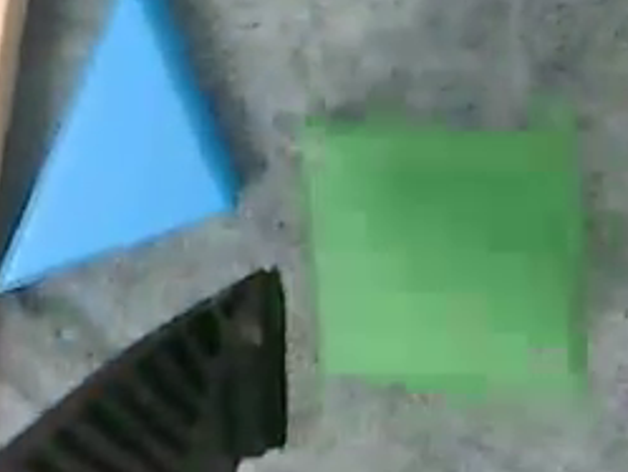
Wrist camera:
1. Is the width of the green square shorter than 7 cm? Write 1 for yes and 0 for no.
1
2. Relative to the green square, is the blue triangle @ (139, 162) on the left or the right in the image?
Left
